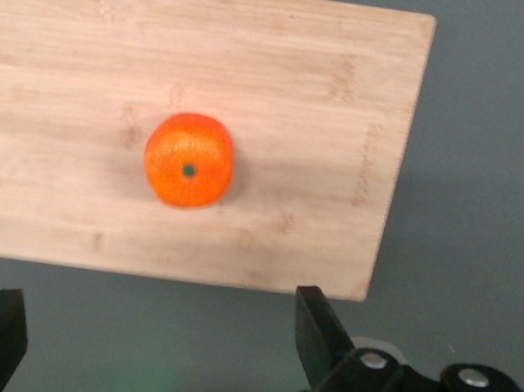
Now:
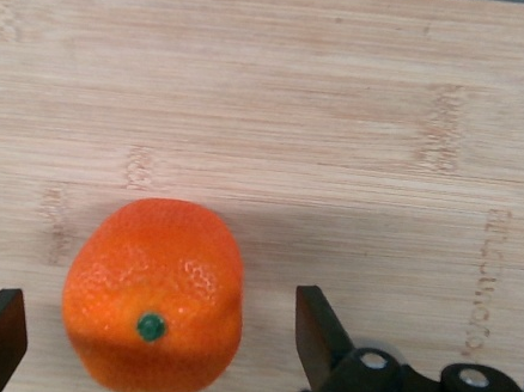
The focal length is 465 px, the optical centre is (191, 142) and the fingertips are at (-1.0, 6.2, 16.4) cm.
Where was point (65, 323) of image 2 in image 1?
[145, 171]
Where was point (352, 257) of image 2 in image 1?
[293, 149]
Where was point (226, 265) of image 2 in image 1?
[225, 145]
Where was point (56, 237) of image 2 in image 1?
[130, 134]
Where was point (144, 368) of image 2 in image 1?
[184, 191]
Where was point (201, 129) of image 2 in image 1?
[213, 75]
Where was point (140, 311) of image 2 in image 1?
[184, 164]
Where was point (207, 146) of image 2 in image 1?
[216, 85]
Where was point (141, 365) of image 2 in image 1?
[183, 189]
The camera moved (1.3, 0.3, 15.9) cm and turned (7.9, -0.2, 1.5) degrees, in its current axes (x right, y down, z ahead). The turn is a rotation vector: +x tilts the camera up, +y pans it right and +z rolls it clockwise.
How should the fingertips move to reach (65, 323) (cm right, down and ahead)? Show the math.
Same point in image 1: (145, 171)
Lens distortion: small
Corrected for the turn = (145, 171) rotated by (-7.9, 0.2, -1.5) degrees = (147, 238)
Parallax in y = 238 − 323 = -85 px
Pixels from centre = 238 − 142 = 96 px
Depth = (focal length × move down − pixels from centre × move ahead) ÷ parallax = (465 × 0.3 − 96 × 15.9) ÷ (-85) = (139.5 − 1526.4) ÷ (-85) = -1386.9 ÷ (-85) = 16.3 cm
Right of the camera = (x − centre x) × depth ÷ focal length = (65 − 191) × 16.3 ÷ 465 = -4.4 cm
Down from the camera = (y − centre y) × depth ÷ focal length = (323 − 142) × 16.3 ÷ 465 = 6.3 cm
From the fingertips = (right, down, depth) − fingertips = (-4.4, 6.3, 16.3) − (-1.0, 6.2, 16.4) = (-3.4, 0.1, -0.1) cm
Between the fingers? maybe
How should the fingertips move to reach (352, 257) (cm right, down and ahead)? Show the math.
Same point in image 1: (293, 149)
Lens distortion: small
Corrected for the turn = (293, 149) rotated by (-7.9, 0.2, -1.5) degrees = (297, 211)
Parallax in x = 297 − 352 = -55 px
Pixels from centre = 297 − 191 = 106 px
Depth = (focal length × move right − pixels from centre × move ahead) ÷ parallax = (465 × 1.3 − 106 × 15.9) ÷ (-55) = (604.5 − 1685.4) ÷ (-55) = -1080.9 ÷ (-55) = 19.7 cm
Right of the camera = (x − centre x) × depth ÷ focal length = (352 − 191) × 19.7 ÷ 465 = 6.8 cm
Down from the camera = (y − centre y) × depth ÷ focal length = (257 − 142) × 19.7 ÷ 465 = 4.9 cm
From the fingertips = (right, down, depth) − fingertips = (6.8, 4.9, 19.7) − (-1.0, 6.2, 16.4) = (7.8, -1.3, 3.3) cm
Between the fingers? no
